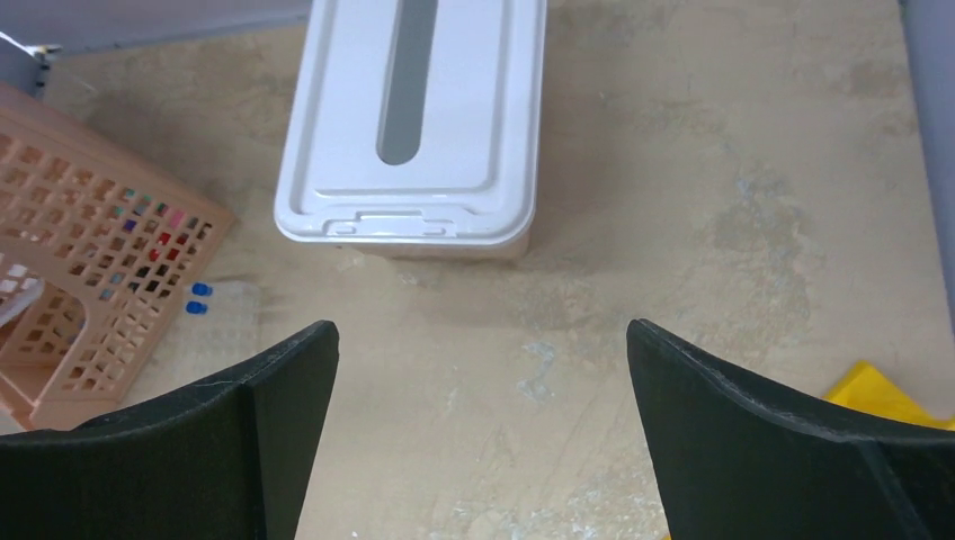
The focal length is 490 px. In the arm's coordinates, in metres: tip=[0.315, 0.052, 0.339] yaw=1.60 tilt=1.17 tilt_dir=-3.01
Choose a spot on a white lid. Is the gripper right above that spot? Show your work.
White lid: pixel (433, 113)
Spot straight below the gripper: (566, 383)
Offset right in the picture: about -0.081 m
Offset up in the picture: about 0.200 m
Picture right, in the arm's axes = (cos(yaw), sin(yaw)) = (cos(1.60), sin(1.60)) = (-0.029, 1.000)
Picture up, in the arm's axes = (-sin(yaw), cos(yaw)) = (-1.000, -0.029)
Move = offset right * picture right + offset up * picture up = -0.081 * (-0.029, 1.000) + 0.200 * (-1.000, -0.029) = (-0.198, -0.087) m
Target = tip + move = (0.315, 0.052) + (-0.198, -0.087) = (0.117, -0.035) m
Length of the move = sqrt((-0.198)^2 + (-0.087)^2) = 0.216 m
Lined up (within 0.02 m)? 0.216 >= 0.02, so no
